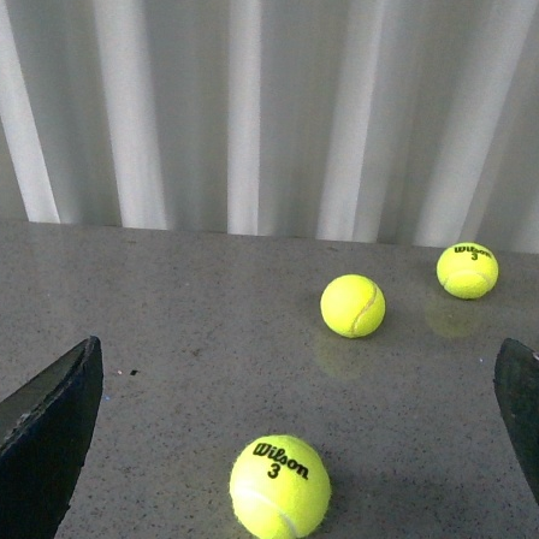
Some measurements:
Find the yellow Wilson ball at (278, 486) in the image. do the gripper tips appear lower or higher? Higher.
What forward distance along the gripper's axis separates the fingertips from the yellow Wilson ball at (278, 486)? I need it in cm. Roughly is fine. 11 centimetres.
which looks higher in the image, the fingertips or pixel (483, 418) The fingertips.
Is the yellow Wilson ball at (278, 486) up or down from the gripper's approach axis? Down.
